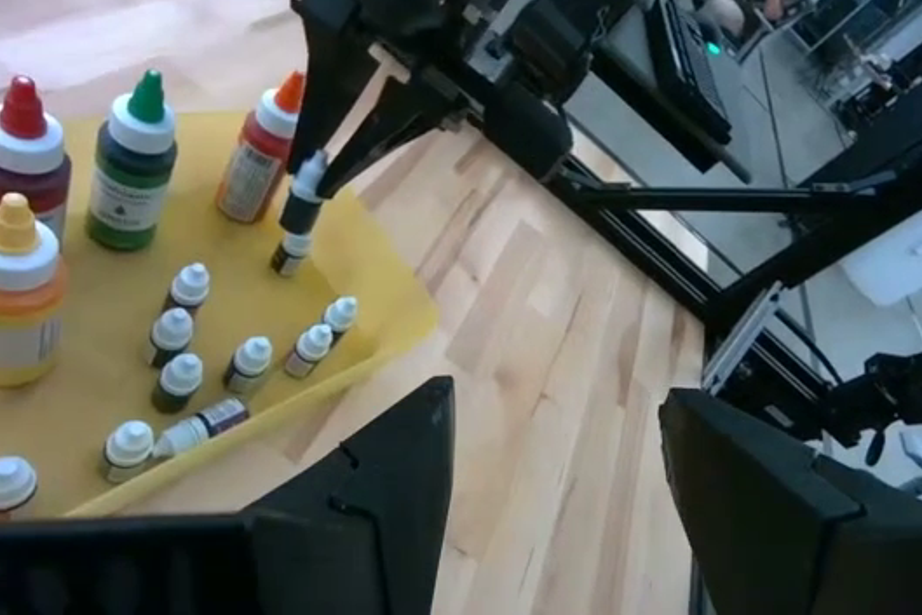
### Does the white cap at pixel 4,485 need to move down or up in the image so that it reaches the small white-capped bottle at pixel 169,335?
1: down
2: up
2: up

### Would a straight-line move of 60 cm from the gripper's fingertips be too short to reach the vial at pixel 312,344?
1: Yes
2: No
2: No

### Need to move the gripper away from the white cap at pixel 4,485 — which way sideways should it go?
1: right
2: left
1: right

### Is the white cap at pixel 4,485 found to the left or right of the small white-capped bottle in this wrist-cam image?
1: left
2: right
1: left

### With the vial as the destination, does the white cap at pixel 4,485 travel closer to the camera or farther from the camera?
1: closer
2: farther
2: farther

